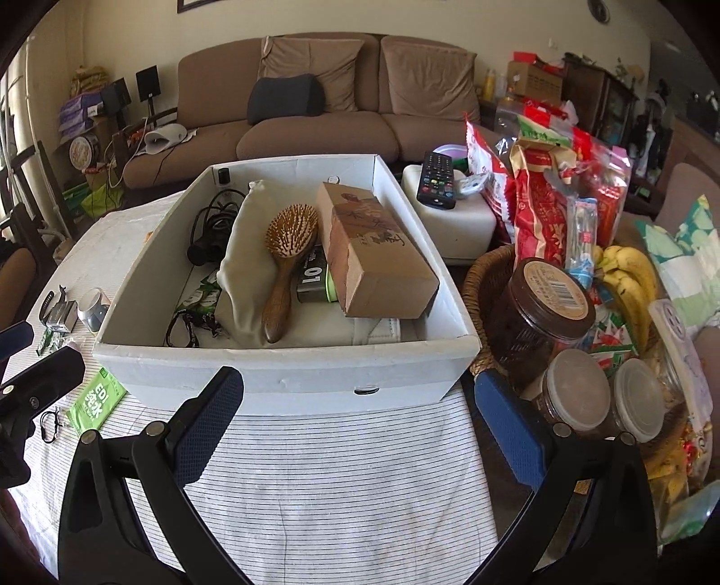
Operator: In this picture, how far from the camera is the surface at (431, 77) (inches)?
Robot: 44.9 inches
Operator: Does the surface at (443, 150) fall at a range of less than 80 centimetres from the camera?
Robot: Yep
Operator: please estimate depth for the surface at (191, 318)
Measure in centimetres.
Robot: 28.7 centimetres
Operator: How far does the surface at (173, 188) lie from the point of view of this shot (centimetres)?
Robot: 94.4 centimetres
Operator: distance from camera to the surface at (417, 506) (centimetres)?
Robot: 18.3 centimetres
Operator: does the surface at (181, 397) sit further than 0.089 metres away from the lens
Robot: Yep
